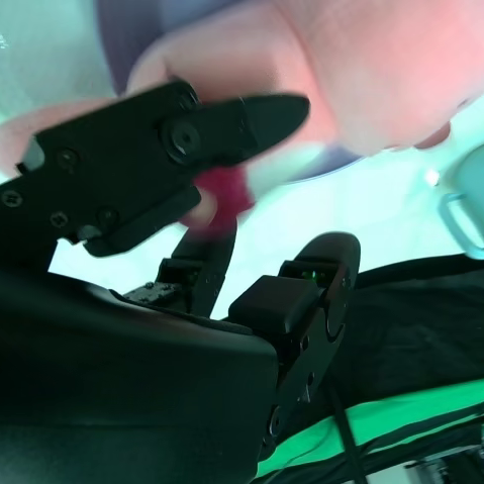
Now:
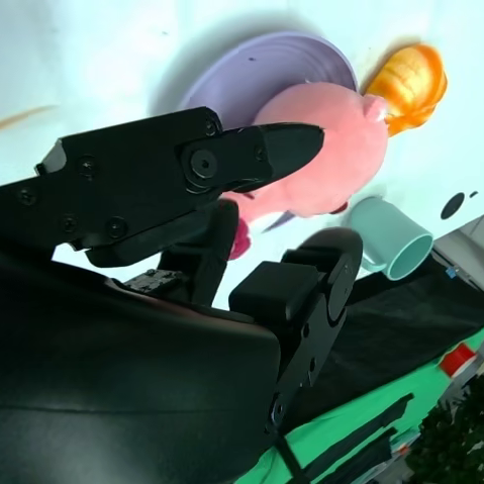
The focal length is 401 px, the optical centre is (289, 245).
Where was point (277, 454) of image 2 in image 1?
[334, 425]
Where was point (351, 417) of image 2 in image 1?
[432, 404]
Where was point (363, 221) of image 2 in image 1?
[477, 179]
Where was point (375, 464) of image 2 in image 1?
[460, 445]
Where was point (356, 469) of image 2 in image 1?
[434, 447]
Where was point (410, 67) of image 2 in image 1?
out of view
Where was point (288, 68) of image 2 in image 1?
out of view
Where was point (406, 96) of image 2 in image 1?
out of view
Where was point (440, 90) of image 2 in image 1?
out of view
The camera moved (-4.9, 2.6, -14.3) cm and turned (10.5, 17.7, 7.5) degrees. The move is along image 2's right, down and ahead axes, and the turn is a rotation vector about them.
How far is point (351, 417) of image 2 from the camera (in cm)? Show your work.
In image 1: (432, 404)
Lens distortion: small
Without the rotation = (432, 404) rotated by (-10.5, -17.7, -7.5) degrees = (333, 469)
Parallax in y = 469 - 417 = 52 px
Pixels from centre = 469 - 245 = 224 px
Depth = (focal length × move down - pixels from centre × move ahead) / parallax = (401 × 2.6 - 224 × (-14.3)) / 52 = (1042.6 - (-3203.2)) / 52 = 4245.8 / 52 = 81.7 cm
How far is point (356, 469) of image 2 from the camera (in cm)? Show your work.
In image 1: (434, 447)
Lens distortion: small
Without the rotation = (434, 447) rotated by (-10.5, -17.7, -7.5) degrees = (343, 515)
Parallax in y = 515 - 469 = 46 px
Pixels from centre = 515 - 245 = 270 px
Depth = (focal length × move down - pixels from centre × move ahead) / parallax = (401 × 2.6 - 270 × (-14.3)) / 46 = (1042.6 - (-3861)) / 46 = 4903.6 / 46 = 106.6 cm
